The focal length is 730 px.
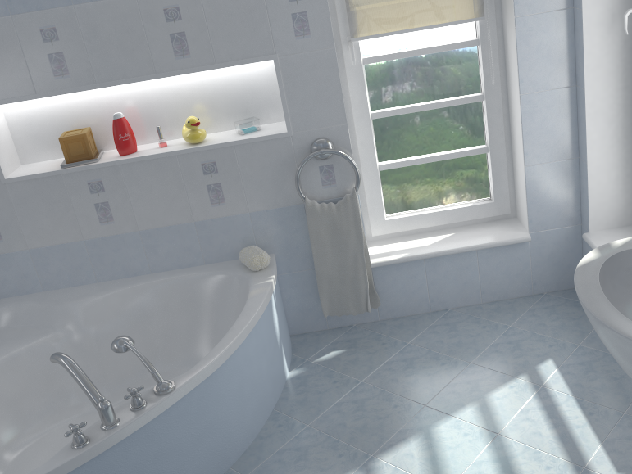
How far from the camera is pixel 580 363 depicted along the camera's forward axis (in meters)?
2.95

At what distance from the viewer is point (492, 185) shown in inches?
137

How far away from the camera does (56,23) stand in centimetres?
297

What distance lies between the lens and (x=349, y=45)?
10.4 ft

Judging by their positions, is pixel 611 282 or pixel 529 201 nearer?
pixel 611 282

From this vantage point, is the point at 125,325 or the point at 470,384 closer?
the point at 470,384

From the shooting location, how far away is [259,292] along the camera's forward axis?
3.05 m

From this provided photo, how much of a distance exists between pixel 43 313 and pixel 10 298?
0.76 feet

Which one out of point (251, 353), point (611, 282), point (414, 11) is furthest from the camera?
point (414, 11)

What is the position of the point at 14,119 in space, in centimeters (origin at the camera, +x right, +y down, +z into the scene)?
(-135, -53, 332)

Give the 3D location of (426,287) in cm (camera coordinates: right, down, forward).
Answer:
(53, 24, 348)

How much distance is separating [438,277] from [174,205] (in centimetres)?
127

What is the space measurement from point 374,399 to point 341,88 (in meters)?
1.32

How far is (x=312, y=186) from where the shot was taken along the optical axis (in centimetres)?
326

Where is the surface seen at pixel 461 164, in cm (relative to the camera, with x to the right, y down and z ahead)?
(70, -35, 345)

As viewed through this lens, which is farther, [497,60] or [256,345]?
[497,60]

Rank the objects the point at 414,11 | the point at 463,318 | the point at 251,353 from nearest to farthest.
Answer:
1. the point at 251,353
2. the point at 414,11
3. the point at 463,318

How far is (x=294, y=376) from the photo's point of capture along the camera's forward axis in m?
3.24

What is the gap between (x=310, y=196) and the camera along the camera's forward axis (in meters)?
3.28

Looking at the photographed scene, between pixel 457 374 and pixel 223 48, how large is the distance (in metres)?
1.67

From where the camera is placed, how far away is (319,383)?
124 inches

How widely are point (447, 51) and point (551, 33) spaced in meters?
0.46

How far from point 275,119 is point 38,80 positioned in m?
1.00
